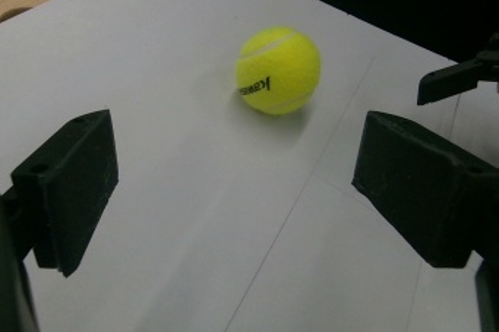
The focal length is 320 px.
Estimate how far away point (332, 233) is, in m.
0.218
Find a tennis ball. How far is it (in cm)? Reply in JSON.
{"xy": [277, 63], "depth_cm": 22.3}
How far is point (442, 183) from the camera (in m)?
0.073
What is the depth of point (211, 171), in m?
0.230
